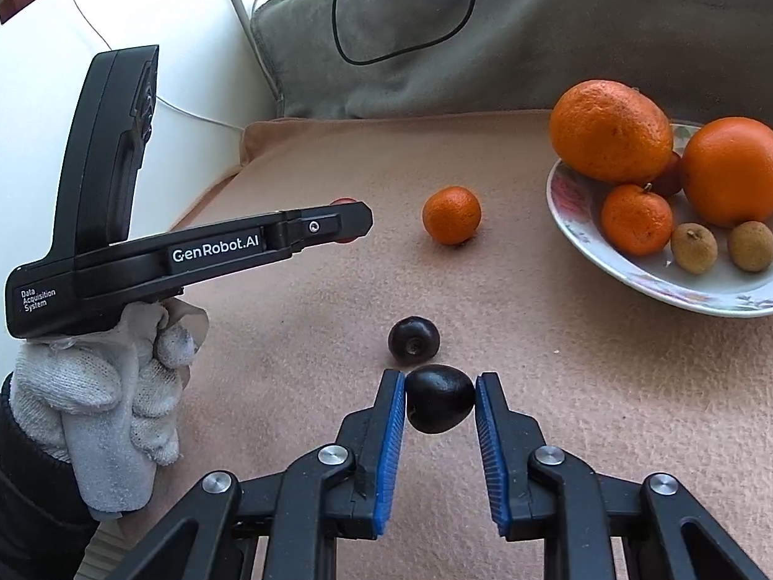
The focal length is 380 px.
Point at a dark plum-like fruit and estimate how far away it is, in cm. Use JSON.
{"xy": [438, 391], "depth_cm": 11.4}
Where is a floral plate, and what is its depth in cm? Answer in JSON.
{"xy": [727, 290], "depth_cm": 14.6}
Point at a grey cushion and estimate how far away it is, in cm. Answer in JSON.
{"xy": [637, 24], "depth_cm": 20.4}
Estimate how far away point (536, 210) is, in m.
0.241
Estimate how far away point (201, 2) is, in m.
0.324
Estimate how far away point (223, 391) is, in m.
0.200
